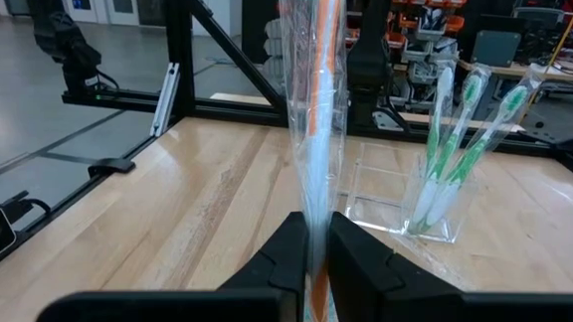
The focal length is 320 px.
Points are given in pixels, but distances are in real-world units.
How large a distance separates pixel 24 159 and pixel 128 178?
199.2 centimetres

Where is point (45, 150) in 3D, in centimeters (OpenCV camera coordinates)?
(-154.1, -6.6, 202.4)

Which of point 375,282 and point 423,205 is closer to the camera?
point 375,282

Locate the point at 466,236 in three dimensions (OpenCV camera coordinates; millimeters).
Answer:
(210, 88, 376)

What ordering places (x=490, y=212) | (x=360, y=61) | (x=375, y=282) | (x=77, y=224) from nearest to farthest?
(x=375, y=282)
(x=77, y=224)
(x=490, y=212)
(x=360, y=61)

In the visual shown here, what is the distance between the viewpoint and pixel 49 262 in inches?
11.66

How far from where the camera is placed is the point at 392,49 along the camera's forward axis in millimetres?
2050

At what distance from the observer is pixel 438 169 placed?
14.09 inches

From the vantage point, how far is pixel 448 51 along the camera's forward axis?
6.295 ft

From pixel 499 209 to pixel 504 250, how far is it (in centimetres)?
9.4

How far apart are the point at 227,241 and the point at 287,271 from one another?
289 mm

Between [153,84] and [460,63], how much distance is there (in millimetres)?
2552

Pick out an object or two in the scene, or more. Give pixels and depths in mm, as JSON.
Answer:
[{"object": "orange-and-white wrapped toothbrush", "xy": [319, 128], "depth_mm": 101}]

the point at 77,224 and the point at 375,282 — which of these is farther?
the point at 77,224

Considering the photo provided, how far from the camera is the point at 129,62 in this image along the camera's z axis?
366.6 cm

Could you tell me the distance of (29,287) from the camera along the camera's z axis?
0.270 metres

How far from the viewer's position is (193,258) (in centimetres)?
31.4

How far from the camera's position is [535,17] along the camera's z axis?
1.989m
